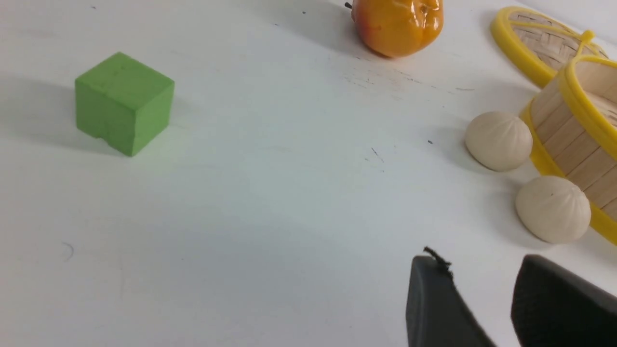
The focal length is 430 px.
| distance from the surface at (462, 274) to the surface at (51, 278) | 22.0 centimetres. |
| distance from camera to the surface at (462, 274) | 26.9 centimetres. |
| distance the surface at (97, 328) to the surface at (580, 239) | 33.9 centimetres. |
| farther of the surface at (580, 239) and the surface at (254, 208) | The surface at (580, 239). |
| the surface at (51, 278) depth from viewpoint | 18.3 centimetres. |
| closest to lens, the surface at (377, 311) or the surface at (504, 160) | The surface at (377, 311). |
